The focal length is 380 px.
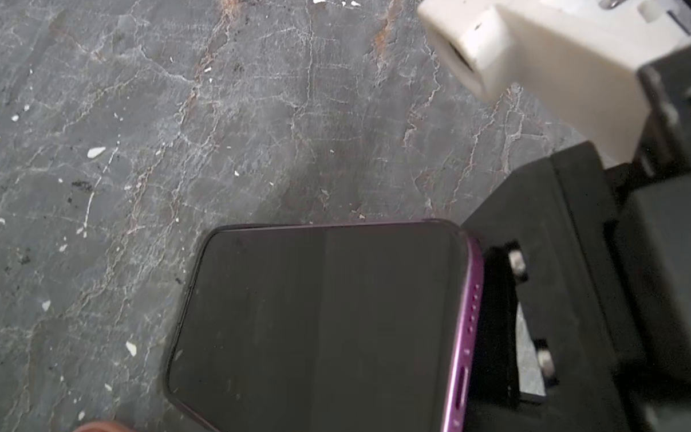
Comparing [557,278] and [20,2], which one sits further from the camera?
[20,2]

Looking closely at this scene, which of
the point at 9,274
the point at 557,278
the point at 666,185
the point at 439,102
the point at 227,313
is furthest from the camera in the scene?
the point at 439,102

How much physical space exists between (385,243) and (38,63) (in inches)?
9.74

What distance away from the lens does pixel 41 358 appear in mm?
185

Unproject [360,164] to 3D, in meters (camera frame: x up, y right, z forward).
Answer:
(0.028, 0.010, 0.227)

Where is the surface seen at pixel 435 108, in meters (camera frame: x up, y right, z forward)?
(0.063, 0.058, 0.243)

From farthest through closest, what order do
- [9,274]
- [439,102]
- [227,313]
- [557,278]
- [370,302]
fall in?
[439,102]
[9,274]
[227,313]
[370,302]
[557,278]

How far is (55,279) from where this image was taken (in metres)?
0.20

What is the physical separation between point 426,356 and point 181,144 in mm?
193

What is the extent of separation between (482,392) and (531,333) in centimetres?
2.2

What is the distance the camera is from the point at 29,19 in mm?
251

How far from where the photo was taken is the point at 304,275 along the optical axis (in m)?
0.12

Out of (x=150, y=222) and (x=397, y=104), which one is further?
(x=397, y=104)

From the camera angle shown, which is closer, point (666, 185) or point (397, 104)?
point (666, 185)

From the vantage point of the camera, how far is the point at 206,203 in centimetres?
21.5

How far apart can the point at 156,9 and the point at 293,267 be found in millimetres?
212

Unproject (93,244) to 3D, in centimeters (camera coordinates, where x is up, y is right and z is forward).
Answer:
(-1.4, -12.6, 20.5)

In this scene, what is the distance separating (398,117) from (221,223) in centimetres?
11.9

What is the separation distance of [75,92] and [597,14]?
0.843 feet

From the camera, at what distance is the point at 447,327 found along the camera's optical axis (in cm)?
8.0

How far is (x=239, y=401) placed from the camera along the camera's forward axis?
0.430 ft

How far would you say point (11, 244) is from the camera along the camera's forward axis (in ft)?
0.67

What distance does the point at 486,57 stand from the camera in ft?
0.37
